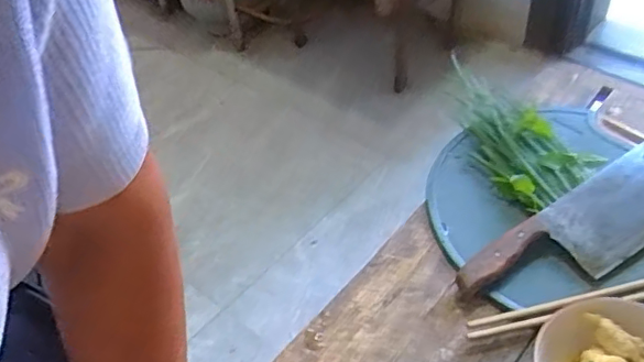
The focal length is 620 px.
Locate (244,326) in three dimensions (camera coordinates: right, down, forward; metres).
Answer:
(-0.162, 0.305, 1.297)

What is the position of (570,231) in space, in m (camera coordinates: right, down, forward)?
(0.264, 0.054, 0.652)

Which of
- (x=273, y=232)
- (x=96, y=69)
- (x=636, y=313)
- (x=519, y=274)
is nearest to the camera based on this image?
(x=96, y=69)

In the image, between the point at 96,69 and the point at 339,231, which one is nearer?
the point at 96,69

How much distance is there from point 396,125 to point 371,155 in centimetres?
12.8

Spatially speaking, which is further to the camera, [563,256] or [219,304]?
[219,304]

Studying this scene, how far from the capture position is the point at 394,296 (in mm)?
646

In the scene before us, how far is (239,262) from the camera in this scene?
1448 mm

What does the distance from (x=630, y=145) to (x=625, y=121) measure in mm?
69

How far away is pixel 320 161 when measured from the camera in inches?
61.91

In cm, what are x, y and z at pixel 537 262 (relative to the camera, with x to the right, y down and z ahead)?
(22.9, 8.6, 65.2)

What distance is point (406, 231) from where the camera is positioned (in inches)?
27.70

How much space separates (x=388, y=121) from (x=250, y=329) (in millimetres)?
689

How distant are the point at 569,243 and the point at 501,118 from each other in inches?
8.39

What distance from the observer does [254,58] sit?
194.6 cm

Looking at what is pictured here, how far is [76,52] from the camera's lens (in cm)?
23.9

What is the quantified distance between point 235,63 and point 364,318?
1.348 m

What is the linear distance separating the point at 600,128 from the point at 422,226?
0.943 ft

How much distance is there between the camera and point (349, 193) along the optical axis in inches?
58.42

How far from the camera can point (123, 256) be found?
1.075 feet

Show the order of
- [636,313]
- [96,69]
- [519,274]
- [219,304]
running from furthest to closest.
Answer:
[219,304] > [519,274] > [636,313] > [96,69]

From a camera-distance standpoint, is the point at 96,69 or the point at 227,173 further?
the point at 227,173

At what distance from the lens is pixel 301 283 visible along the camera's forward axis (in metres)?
1.386
